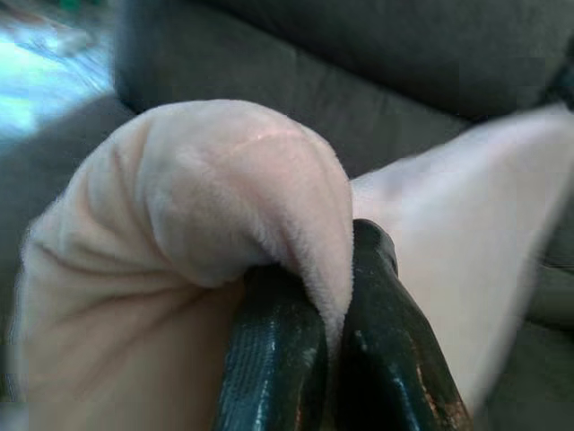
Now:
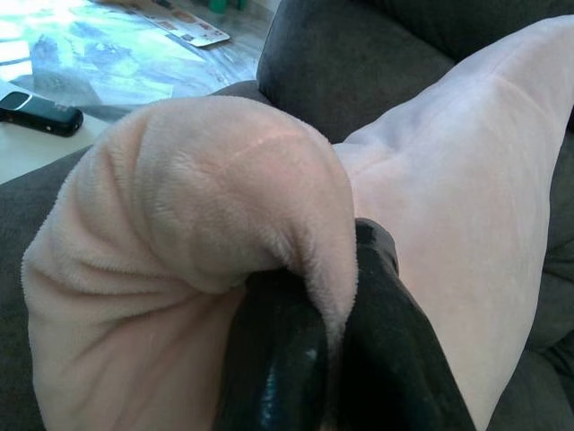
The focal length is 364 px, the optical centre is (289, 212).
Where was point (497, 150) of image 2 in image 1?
hidden
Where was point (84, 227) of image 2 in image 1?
moved
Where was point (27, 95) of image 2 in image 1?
out of view
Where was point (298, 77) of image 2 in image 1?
[151, 81]
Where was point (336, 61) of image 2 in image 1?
[185, 60]
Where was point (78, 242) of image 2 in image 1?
moved
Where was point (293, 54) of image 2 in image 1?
[142, 58]
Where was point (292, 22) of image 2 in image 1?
[134, 27]
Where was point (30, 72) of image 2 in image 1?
out of view
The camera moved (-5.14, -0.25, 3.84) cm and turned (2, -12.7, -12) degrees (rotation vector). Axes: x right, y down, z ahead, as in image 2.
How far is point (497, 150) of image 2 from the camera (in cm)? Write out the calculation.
Same point in image 1: hidden, so can't triangulate
Depth by eye ≈ 19.1 cm
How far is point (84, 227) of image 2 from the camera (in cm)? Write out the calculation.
Same point in image 1: it moved, so can't triangulate
Depth by eye ≈ 8.4 cm
